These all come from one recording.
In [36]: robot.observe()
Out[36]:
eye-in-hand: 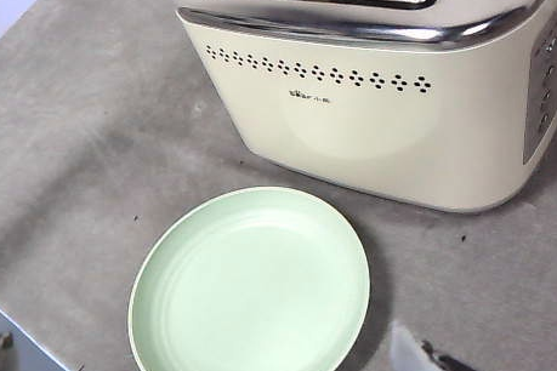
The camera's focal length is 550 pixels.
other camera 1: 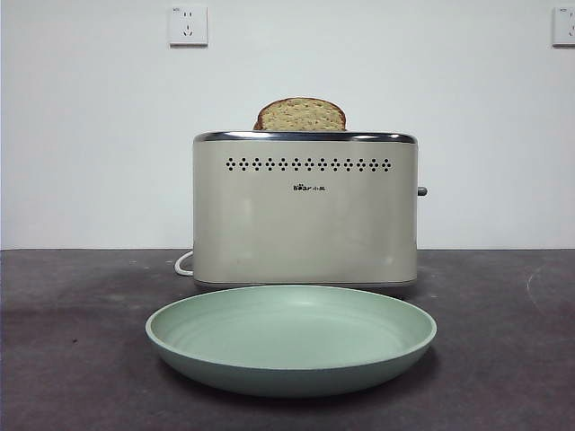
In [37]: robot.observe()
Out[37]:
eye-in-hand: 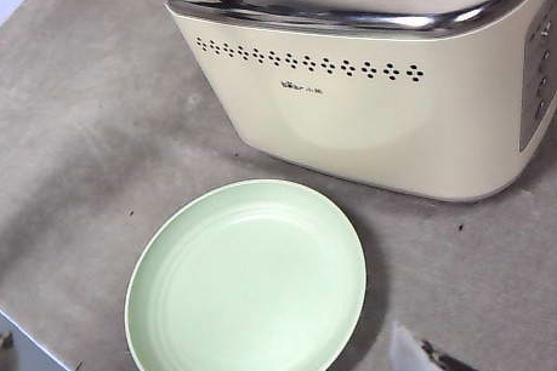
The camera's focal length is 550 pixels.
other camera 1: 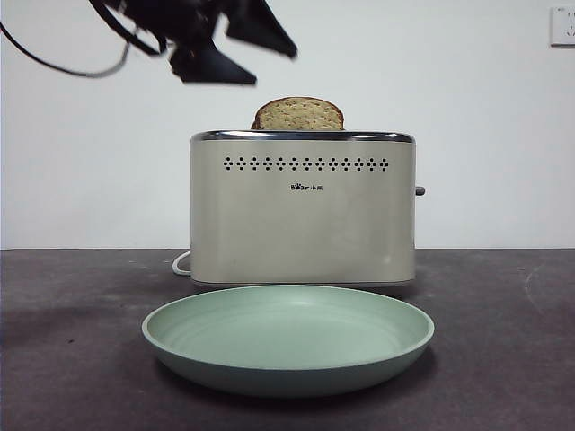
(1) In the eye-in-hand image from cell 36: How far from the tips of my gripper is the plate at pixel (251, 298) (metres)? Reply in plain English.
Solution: The gap is 0.313 m.
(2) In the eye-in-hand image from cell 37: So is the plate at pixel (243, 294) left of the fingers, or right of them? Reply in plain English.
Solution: Pretty sure it's right.
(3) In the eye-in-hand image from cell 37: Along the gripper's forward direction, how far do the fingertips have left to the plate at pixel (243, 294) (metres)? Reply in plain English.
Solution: Roughly 0.283 m ahead of the tips.
